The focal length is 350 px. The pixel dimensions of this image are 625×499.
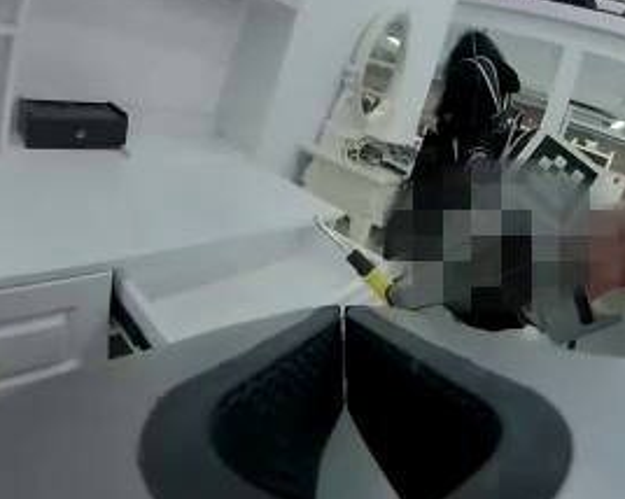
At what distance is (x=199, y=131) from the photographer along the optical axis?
107.8cm

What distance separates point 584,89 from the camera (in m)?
3.641

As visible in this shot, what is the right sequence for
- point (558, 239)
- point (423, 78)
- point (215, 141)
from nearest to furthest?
point (558, 239) < point (215, 141) < point (423, 78)

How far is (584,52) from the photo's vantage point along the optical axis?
268.6 cm

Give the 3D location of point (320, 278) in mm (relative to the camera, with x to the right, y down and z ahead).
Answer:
(18, 66, 817)

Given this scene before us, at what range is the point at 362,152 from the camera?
1.462m

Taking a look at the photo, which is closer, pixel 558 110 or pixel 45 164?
pixel 45 164

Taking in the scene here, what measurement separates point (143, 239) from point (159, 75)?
0.610m

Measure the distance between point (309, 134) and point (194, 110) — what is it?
2.023 ft

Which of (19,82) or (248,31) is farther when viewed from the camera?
(248,31)

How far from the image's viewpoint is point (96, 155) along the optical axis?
2.320ft

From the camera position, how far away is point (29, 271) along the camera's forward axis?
0.363 meters

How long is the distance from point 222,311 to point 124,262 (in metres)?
0.203

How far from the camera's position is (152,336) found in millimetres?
480

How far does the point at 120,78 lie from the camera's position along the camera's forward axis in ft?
2.579

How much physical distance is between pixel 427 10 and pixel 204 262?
2.106 meters

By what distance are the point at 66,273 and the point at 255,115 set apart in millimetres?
782

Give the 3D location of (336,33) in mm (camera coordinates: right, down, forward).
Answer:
(94, -899, 1284)

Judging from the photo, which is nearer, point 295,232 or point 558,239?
point 558,239

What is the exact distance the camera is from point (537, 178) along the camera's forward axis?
0.228m

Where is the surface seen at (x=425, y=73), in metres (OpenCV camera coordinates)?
(0.779, -1.177, 2.107)

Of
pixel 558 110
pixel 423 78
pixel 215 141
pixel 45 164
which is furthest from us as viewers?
pixel 558 110

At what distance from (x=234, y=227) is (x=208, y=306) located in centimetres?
14.4
